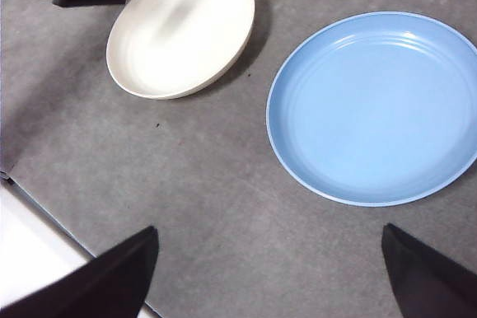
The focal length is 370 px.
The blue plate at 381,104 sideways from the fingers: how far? 10.7 centimeters to the right.
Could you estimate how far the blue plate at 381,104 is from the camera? 35.7 centimeters.
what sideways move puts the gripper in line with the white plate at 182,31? 11.3 centimeters to the left.
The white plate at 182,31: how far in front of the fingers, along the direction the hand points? 39.7 centimeters.
